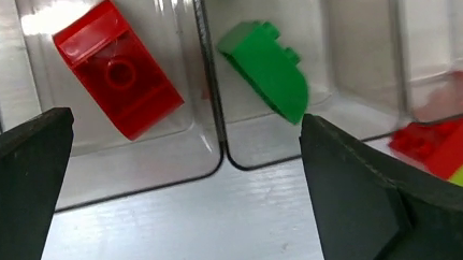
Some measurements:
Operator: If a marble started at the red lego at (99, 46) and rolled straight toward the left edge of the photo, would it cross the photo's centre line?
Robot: No.
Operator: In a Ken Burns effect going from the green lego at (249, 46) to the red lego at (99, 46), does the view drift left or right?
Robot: Left.
